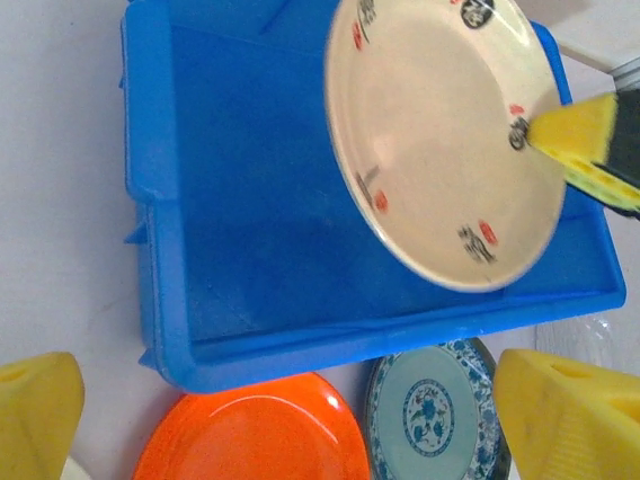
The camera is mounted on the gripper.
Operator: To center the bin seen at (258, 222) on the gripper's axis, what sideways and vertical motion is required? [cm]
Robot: 1.7 centimeters to the left / 6.5 centimeters down
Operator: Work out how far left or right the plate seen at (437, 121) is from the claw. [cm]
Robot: 7.4 centimeters to the right
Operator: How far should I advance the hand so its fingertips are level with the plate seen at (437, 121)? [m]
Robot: 0.142 meters
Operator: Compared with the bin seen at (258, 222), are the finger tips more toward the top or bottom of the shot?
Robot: bottom
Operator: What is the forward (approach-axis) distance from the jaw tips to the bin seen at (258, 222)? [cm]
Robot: 19.5 centimeters
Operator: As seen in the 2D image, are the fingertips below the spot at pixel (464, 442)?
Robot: no
